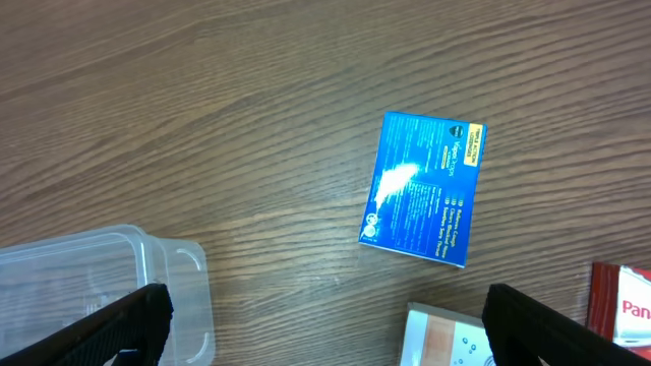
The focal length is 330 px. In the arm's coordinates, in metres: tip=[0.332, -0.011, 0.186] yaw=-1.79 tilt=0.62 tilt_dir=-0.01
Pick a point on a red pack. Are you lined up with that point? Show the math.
Red pack: pixel (622, 304)
Spot straight below the gripper: (356, 260)
Gap right in the image ≈ 0.183 m
Gap up in the image ≈ -0.024 m
Image right, in the arm's axes = (cos(yaw), sin(yaw)) = (cos(-1.79), sin(-1.79)) = (-0.217, -0.976)
Image up, in the arm's axes = (-sin(yaw), cos(yaw)) = (0.976, -0.217)
Move = gap right × image right + gap up × image up = 0.183 × (-0.217, -0.976) + (-0.024) × (0.976, -0.217) = (-0.063, -0.173) m
Target = tip + move = (0.332, -0.011) + (-0.063, -0.173) = (0.269, -0.184) m
Distance to move = √((-0.063)² + (-0.173)²) = 0.184 m
Lined up (within 0.02 m)? 0.184 ≥ 0.02, so no
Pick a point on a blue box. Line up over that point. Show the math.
Blue box: pixel (425, 190)
Spot straight below the gripper: (356, 260)
Gap right in the image ≈ 0.057 m
Gap up in the image ≈ 0.058 m
Image right, in the arm's axes = (cos(yaw), sin(yaw)) = (cos(-1.79), sin(-1.79)) = (-0.217, -0.976)
Image up, in the arm's axes = (-sin(yaw), cos(yaw)) = (0.976, -0.217)
Move = gap right × image right + gap up × image up = 0.057 × (-0.217, -0.976) + 0.058 × (0.976, -0.217) = (0.044, -0.068) m
Target = tip + move = (0.332, -0.011) + (0.044, -0.068) = (0.376, -0.079) m
Distance to move = √(0.044² + (-0.068)²) = 0.081 m
Lined up to begin with (within 0.02 m)? 0.081 ≥ 0.02, so no
